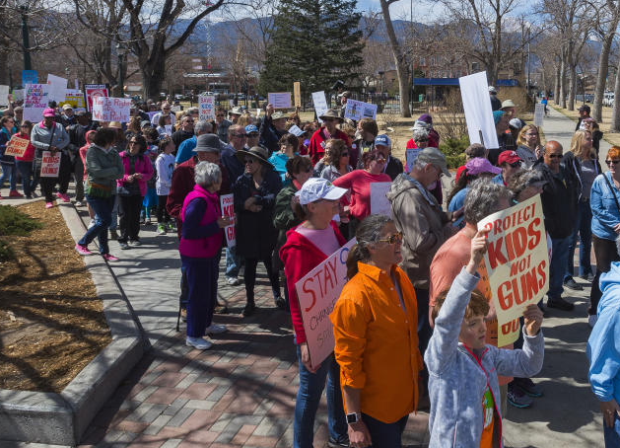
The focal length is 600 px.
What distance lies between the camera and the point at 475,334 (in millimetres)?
2600

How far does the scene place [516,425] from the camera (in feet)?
14.6

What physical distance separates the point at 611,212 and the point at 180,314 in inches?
179

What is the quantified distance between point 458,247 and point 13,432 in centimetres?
339

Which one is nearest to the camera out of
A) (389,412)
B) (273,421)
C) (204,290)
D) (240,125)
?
(389,412)

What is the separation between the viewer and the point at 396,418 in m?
3.01

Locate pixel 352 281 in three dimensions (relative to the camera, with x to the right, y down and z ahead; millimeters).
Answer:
(212, 284, 3003)

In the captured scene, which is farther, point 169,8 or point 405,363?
point 169,8

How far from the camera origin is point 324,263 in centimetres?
362

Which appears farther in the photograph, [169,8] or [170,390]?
[169,8]

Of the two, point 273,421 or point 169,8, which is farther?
point 169,8

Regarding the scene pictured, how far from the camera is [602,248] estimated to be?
611cm

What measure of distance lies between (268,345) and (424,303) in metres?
1.89

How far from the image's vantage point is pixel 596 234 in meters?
6.15

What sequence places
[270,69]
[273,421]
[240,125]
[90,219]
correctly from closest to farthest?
1. [273,421]
2. [240,125]
3. [90,219]
4. [270,69]

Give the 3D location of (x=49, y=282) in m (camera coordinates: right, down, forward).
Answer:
(-3.10, 0.69, 7.22)

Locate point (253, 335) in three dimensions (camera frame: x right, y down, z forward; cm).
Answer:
(-56, 110, 607)

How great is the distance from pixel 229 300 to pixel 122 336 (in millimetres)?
1693

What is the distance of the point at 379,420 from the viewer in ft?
9.82

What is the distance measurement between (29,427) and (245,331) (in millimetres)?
2291

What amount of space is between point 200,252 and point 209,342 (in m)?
0.89

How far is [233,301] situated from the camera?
7050 mm

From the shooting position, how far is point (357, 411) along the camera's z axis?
9.69ft
